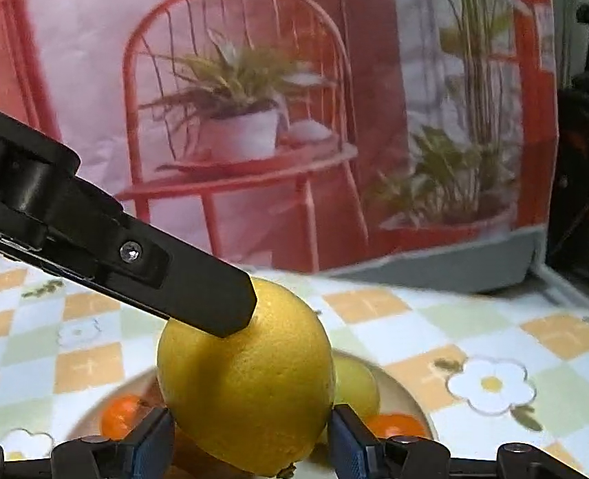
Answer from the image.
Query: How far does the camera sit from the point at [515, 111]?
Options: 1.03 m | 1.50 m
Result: 1.03 m
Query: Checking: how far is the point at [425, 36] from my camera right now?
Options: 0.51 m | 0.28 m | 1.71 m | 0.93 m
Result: 0.93 m
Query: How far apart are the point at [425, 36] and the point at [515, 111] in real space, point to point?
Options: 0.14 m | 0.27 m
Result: 0.27 m
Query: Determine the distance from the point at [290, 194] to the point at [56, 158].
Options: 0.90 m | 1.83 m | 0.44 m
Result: 0.90 m
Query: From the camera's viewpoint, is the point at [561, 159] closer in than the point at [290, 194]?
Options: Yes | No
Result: No
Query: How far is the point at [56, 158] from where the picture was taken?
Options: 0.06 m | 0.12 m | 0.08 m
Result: 0.08 m
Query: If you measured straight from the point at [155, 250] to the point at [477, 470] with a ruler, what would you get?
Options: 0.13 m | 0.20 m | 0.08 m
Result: 0.08 m
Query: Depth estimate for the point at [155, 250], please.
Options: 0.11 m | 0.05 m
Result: 0.11 m
